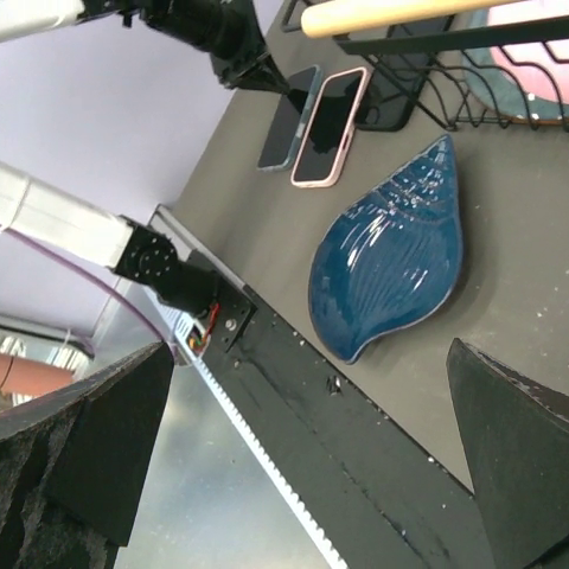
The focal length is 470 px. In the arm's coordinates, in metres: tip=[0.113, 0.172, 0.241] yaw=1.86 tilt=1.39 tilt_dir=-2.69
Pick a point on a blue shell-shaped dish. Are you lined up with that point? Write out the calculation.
Blue shell-shaped dish: at (385, 267)
Spot straight below the gripper: (546, 435)
Gap right in the image ≈ -0.102 m
Gap up in the image ≈ 0.155 m
Image right, in the arm's axes = (cos(yaw), sin(yaw)) = (cos(1.86), sin(1.86)) = (-0.285, 0.958)
Image up, in the arm's axes = (-sin(yaw), cos(yaw)) = (-0.958, -0.285)
Move = gap right × image right + gap up × image up = -0.102 × (-0.285, 0.958) + 0.155 × (-0.958, -0.285) = (-0.119, -0.142) m
Goal = tip + move = (0.113, 0.172) + (-0.119, -0.142) = (-0.006, 0.030) m
Length of the move = √((-0.119)² + (-0.142)²) = 0.185 m
Lined up (within 0.02 m)? 0.185 ≥ 0.02, so no
